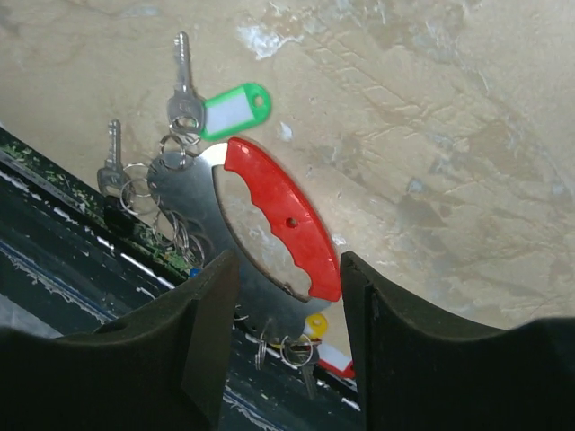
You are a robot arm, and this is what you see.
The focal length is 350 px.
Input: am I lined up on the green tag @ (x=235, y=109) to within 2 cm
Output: No.
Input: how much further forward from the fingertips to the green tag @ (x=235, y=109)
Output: Approx. 8.9 cm.
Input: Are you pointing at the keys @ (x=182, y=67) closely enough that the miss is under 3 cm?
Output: No.
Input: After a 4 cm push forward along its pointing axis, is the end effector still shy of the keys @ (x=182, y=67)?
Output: Yes.
